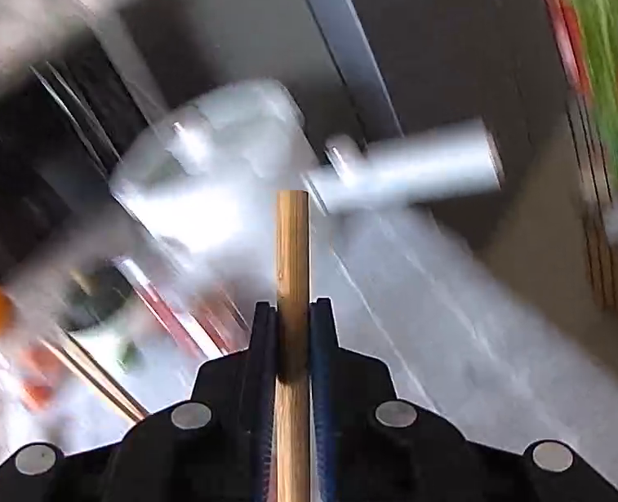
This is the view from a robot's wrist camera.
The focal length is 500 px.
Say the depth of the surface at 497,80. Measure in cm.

88

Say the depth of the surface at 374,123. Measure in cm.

71

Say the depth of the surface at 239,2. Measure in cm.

70

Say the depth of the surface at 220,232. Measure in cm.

52

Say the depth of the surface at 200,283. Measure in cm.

48

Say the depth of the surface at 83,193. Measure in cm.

70

